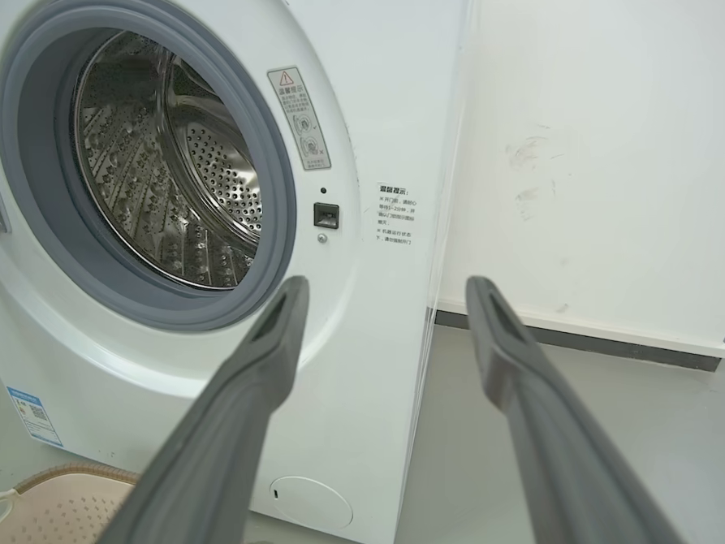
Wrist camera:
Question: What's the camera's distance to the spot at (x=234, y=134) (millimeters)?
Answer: 757 millimeters from the camera.

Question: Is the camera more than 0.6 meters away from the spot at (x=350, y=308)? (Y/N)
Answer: N.

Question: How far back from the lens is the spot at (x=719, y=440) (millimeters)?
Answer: Around 734 millimeters.

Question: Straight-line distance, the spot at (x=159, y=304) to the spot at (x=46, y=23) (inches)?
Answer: About 11.6 inches, straight-line.

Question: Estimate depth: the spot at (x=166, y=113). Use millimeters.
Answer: Looks like 783 millimeters.

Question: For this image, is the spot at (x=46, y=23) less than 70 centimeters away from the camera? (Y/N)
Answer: Y.

